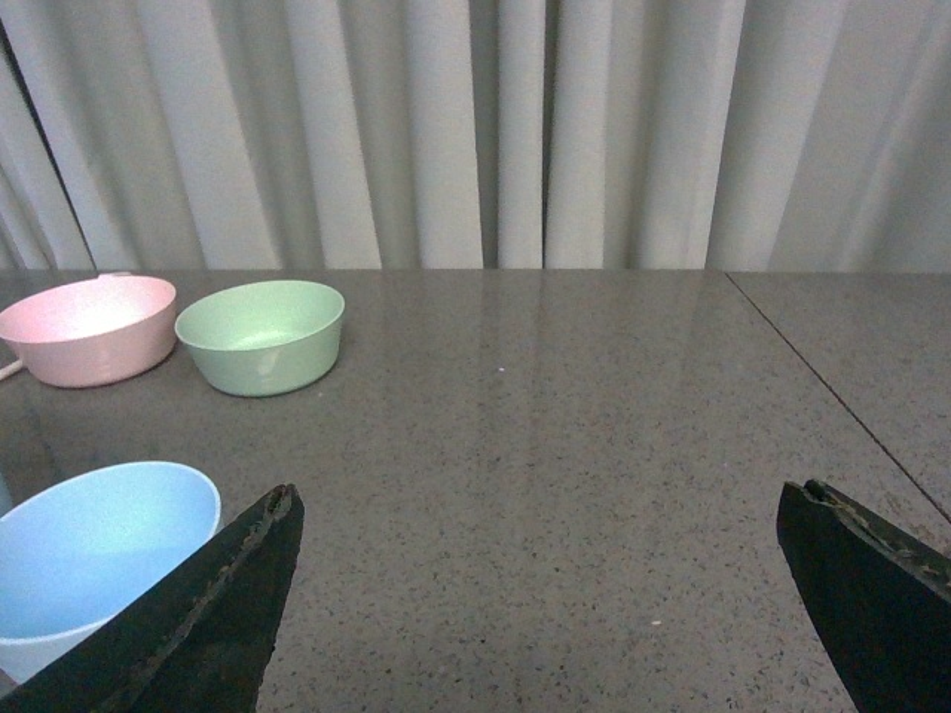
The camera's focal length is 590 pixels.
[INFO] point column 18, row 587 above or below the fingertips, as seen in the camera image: below
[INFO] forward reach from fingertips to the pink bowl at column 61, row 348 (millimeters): 273
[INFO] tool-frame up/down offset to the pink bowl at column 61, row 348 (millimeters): 121 down
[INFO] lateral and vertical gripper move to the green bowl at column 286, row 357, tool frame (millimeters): 136 left / 124 down
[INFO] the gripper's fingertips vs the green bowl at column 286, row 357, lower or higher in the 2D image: lower
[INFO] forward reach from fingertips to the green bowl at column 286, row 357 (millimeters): 268
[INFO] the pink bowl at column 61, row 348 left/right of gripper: left
